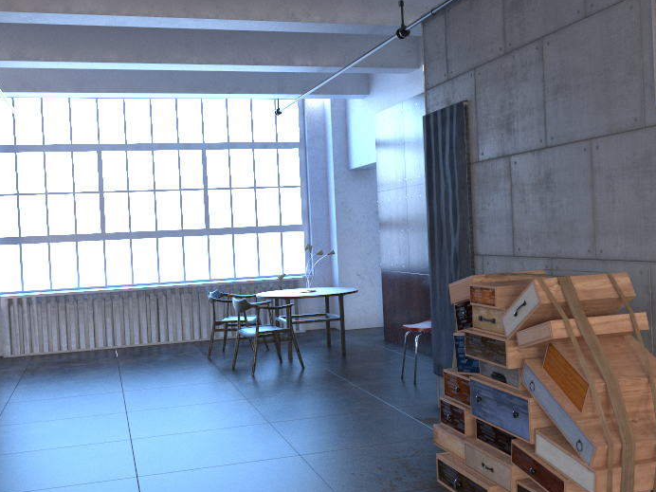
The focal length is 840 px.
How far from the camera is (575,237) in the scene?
4950 millimetres

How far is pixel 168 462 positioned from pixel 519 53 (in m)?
3.70

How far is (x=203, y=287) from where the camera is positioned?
12.7 metres

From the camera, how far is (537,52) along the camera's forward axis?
5269 mm

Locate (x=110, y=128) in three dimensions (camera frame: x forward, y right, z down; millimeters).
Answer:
(12699, -3226, -1748)

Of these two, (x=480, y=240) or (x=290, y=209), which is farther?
(x=290, y=209)

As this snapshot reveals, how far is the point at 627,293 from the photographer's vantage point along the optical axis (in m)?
3.97

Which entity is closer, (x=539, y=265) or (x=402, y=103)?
(x=539, y=265)

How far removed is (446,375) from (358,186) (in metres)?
8.13

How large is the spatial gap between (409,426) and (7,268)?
785 cm

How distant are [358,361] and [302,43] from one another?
12.4 feet

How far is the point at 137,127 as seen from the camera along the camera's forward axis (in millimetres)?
12794

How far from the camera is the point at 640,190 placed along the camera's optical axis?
432 centimetres

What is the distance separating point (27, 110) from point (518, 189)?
352 inches

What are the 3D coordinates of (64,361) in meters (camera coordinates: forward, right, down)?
(11.29, -3.45, 1.52)

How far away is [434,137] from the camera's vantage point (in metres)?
6.89

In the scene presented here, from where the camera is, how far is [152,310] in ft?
41.1

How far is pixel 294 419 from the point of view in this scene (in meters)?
7.07

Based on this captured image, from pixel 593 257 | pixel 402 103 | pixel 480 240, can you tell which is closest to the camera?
pixel 593 257

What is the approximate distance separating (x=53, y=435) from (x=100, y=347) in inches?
214

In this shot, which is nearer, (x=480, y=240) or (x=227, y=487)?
(x=227, y=487)

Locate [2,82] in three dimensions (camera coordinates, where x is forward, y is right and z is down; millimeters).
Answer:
(10694, -4037, -2027)

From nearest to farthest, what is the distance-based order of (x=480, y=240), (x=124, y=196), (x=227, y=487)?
(x=227, y=487) < (x=480, y=240) < (x=124, y=196)
